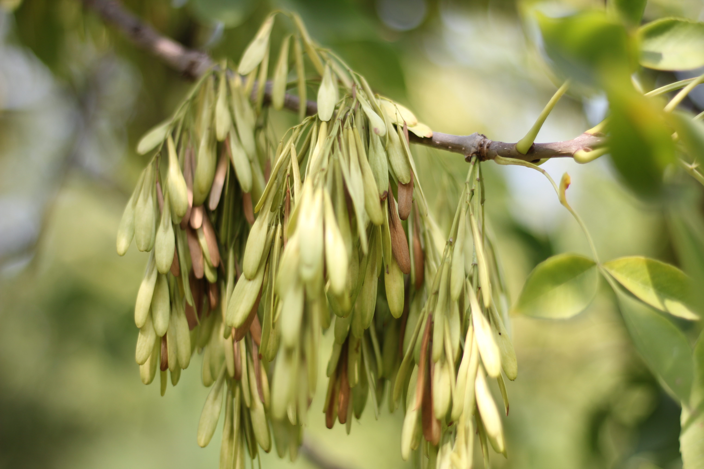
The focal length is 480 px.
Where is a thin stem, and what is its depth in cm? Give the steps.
Location: (559, 197)
Edges: (500, 156), (598, 260)
Size in the image = √((598 − 500)² + (260 − 156)²) = 143 px
True size ≈ 4.7 cm
Distance from the camera = focal length × true size ÷ size in the image = 480 × 4.7 ÷ 143 = 15.8 cm
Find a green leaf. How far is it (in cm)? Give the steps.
Location: (659, 345)
Edges: (617, 286), (688, 400)
Size in the image = √((688 − 617)² + (400 − 286)²) = 134 px
True size ≈ 4.1 cm
Distance from the camera = focal length × true size ÷ size in the image = 480 × 4.1 ÷ 134 = 14.7 cm
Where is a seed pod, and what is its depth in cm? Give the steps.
Location: (354, 185)
Edges: (345, 128), (365, 252)
Size in the image = √((365 − 345)² + (252 − 128)²) = 126 px
True size ≈ 3.4 cm
Distance from the camera = focal length × true size ÷ size in the image = 480 × 3.4 ÷ 126 = 13.0 cm
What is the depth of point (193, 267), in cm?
16.4
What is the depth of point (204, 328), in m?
0.169
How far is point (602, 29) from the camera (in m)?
0.099
